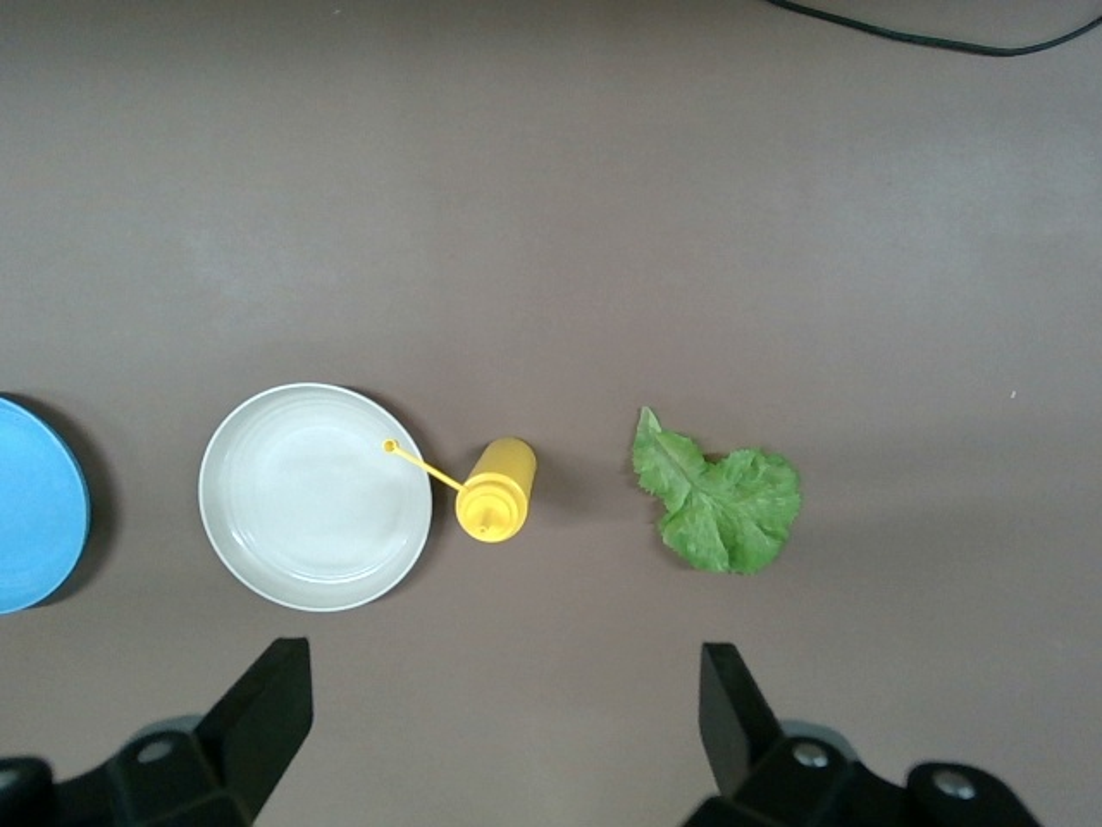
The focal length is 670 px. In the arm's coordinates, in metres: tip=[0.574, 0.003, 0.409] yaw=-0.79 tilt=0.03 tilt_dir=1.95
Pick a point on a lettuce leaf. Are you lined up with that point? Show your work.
Lettuce leaf: pixel (732, 507)
Going straight down, the gripper lands at: (552, 436)
Error right in the picture ~ 0.152 m
Error up in the picture ~ -0.061 m
Picture right, in the arm's axes = (cos(yaw), sin(yaw)) = (cos(-0.79), sin(-0.79)) = (0.704, -0.710)
Picture up, in the arm's axes = (-sin(yaw), cos(yaw)) = (0.710, 0.704)
Move = error right * picture right + error up * picture up = 0.152 * (0.704, -0.710) + (-0.061) * (0.710, 0.704) = (0.064, -0.151) m
Goal = tip + move = (0.574, 0.003) + (0.064, -0.151) = (0.638, -0.148) m
Length of the move = sqrt(0.064**2 + (-0.151)**2) = 0.164 m
Lined up (within 0.02 m)? 0.164 >= 0.02, so no
